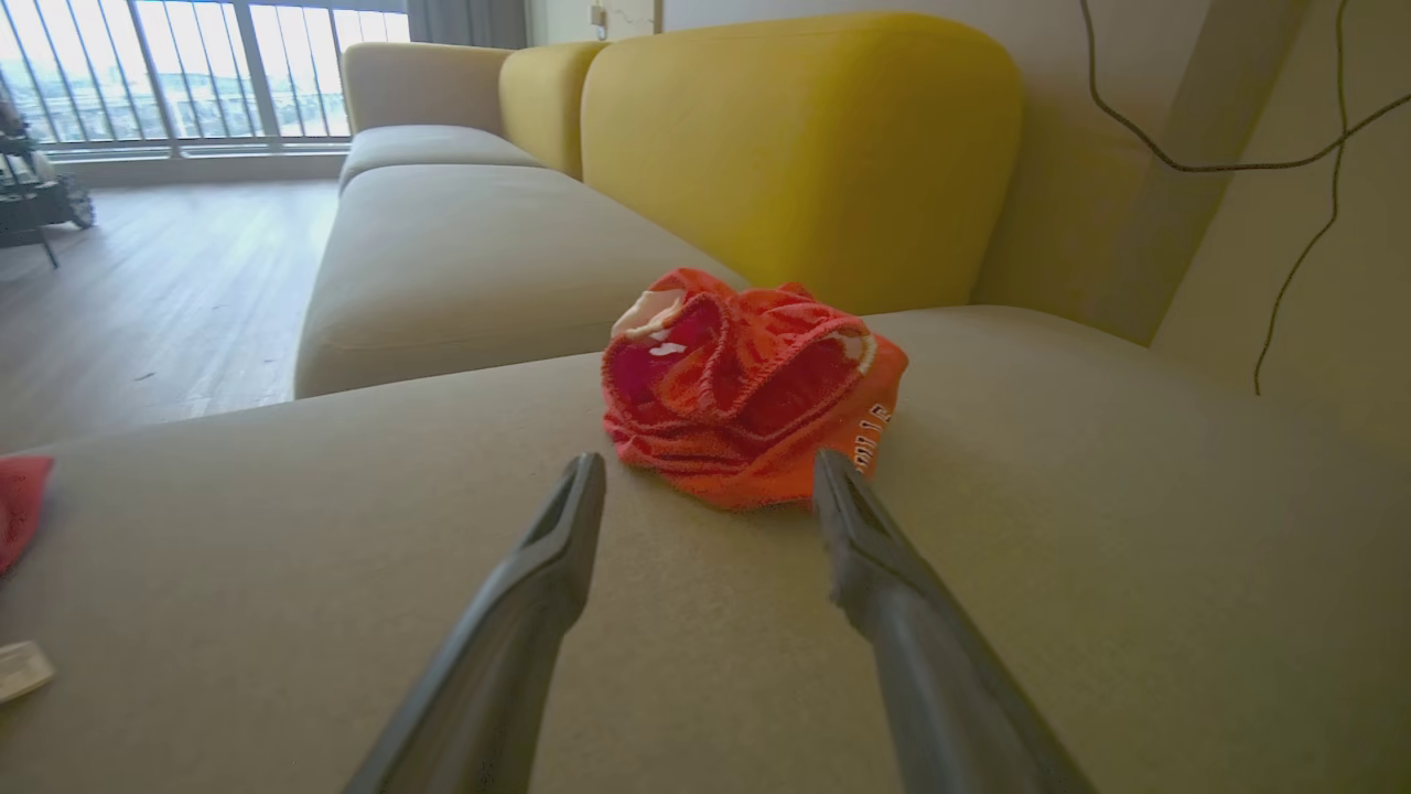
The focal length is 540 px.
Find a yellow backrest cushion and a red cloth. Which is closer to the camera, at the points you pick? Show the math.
Yellow backrest cushion: at (806, 139), depth: about 69.2 cm
Red cloth: at (752, 376), depth: about 26.5 cm
Depths: 26.5 < 69.2
Answer: red cloth
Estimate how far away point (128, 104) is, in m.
2.598
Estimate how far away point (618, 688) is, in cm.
19.7
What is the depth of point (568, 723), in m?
0.185
